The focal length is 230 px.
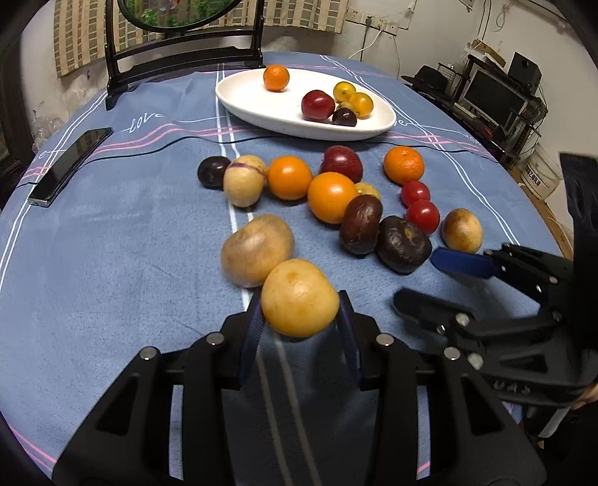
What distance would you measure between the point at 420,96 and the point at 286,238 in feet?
2.041

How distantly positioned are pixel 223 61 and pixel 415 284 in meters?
0.559

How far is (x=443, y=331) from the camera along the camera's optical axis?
93 mm

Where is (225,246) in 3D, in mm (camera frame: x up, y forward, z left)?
(-5, 117, 39)

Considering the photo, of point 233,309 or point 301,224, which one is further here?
point 301,224

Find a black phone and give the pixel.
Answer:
(71,165)

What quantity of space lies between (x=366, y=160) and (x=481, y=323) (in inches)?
7.99

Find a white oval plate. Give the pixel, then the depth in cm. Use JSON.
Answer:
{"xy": [254, 99], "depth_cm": 29.3}

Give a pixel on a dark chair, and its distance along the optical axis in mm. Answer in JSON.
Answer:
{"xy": [181, 60], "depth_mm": 345}

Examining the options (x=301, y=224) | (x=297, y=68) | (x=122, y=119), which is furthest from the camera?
(x=297, y=68)

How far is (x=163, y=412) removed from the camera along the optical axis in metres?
0.048

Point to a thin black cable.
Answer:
[174, 142]

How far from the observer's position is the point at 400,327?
13.2cm

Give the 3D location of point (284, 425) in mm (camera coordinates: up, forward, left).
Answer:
(-98, 90, 7)

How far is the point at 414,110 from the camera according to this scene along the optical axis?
0.370m

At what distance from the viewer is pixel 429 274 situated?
6.28 inches

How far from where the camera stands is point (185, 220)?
0.160m

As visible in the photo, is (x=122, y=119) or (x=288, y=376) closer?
(x=288, y=376)

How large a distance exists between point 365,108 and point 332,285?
10.39 inches

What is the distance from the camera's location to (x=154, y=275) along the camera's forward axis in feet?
0.429

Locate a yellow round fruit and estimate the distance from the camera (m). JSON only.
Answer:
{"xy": [299, 297], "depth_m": 0.097}

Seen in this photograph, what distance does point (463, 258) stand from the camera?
14.2cm
